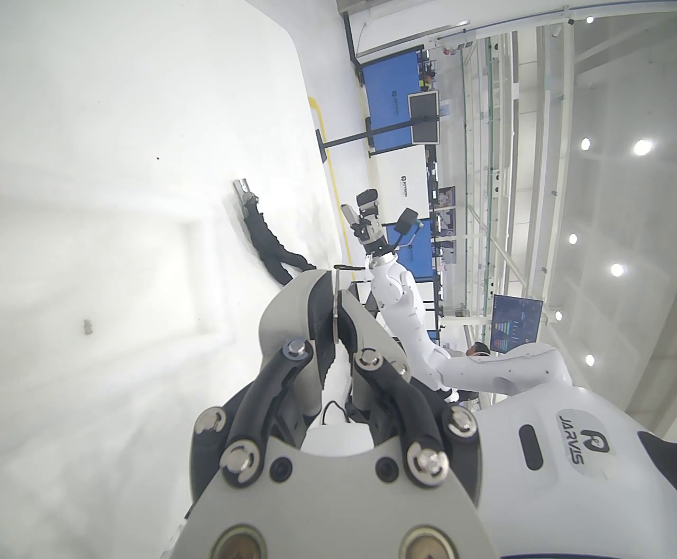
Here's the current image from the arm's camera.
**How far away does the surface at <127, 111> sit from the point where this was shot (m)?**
0.232 m

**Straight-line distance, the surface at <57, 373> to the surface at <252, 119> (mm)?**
433 mm

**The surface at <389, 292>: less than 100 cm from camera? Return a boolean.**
true

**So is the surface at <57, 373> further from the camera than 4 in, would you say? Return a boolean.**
true

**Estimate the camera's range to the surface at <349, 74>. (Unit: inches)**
132.7 in

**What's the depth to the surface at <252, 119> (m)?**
0.419 m

